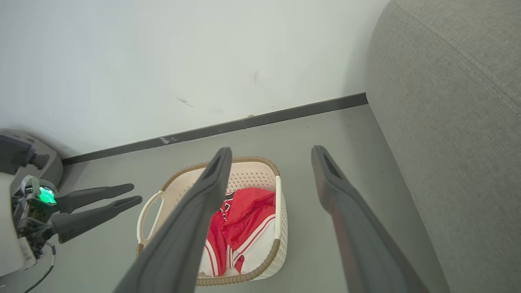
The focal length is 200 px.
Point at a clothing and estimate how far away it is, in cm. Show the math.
Position in the image: (241, 231)
Endpoints: (233, 267), (252, 187)
Size in the image = sqrt((252 - 233)^2 + (267 - 187)^2) = 82 px
Actual size: about 17.3 cm
Distance from the camera = focal length * actual size / size in the image = 200 * 17.3 / 82 = 42.2 cm
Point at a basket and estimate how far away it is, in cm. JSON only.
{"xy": [254, 172], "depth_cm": 45.2}
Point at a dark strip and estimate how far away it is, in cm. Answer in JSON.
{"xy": [357, 100], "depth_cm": 59.5}
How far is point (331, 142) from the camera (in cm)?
56.3
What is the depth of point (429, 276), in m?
0.324
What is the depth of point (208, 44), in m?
0.492
